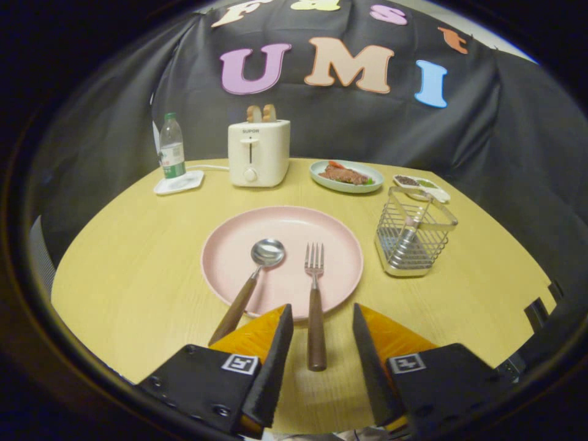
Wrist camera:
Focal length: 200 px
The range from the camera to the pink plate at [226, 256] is 0.251 m.
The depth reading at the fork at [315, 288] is 0.197 m.
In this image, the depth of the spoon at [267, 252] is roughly 0.253 m.
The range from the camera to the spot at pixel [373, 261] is 0.260 m.
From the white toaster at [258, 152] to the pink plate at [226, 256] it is 0.247 m.
